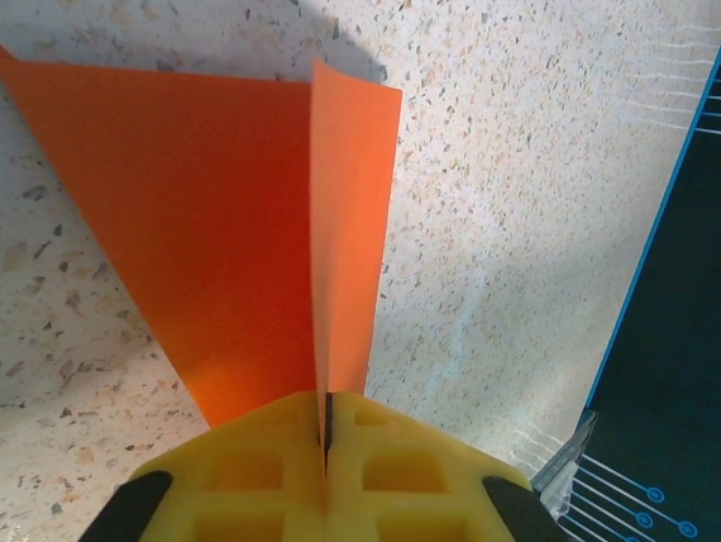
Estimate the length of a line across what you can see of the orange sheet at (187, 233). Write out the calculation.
True size ~ 6.5 cm
Endpoints: (180, 374), (196, 76)
Size in the image = sqrt((196 - 180)**2 + (374 - 76)**2) = 298 px
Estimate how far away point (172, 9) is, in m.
0.087
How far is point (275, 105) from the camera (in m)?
0.105
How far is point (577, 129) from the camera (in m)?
0.256
